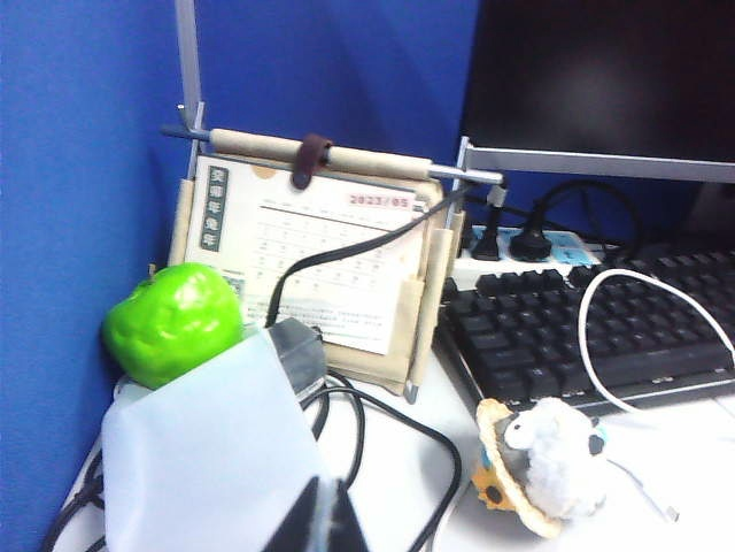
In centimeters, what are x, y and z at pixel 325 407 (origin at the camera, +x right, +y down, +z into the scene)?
(-3.4, 8.6, 34.5)

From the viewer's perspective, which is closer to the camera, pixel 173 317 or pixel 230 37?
pixel 173 317

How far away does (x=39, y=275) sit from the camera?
249 millimetres

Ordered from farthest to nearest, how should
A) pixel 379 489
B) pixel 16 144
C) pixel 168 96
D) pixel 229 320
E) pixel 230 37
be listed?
1. pixel 230 37
2. pixel 168 96
3. pixel 229 320
4. pixel 379 489
5. pixel 16 144

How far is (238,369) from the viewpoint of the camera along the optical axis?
0.298 m

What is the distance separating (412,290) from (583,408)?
0.451ft

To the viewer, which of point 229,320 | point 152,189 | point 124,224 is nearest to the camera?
point 229,320

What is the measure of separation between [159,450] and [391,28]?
421 millimetres

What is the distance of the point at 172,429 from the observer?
26.2cm

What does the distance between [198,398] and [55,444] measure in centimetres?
7.4

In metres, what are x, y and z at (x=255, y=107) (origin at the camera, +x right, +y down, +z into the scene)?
(-0.124, -0.172, 0.531)

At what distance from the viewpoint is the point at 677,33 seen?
36.1 centimetres

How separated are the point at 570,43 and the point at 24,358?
1.231 feet

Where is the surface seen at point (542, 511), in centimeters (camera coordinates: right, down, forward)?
(8.3, 11.7, 26.3)

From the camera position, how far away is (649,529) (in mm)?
287

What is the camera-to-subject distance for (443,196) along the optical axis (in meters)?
0.355

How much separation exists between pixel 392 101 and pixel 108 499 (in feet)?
1.416

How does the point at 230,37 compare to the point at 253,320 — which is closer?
the point at 253,320

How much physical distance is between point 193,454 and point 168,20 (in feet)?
1.194

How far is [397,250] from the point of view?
13.73 inches

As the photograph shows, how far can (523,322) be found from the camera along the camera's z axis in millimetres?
391

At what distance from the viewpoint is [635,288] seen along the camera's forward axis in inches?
17.04
